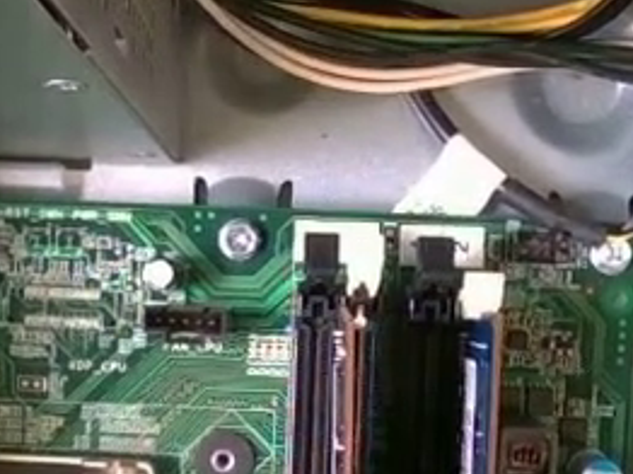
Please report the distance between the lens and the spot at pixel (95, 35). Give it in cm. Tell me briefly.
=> 11.0 cm.
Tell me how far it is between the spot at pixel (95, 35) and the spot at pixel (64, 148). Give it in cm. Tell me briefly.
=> I'd say 7.1 cm.
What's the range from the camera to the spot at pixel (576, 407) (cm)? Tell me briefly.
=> The depth is 18.8 cm.
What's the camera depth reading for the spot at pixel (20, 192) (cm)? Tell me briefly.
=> Approximately 18.8 cm.
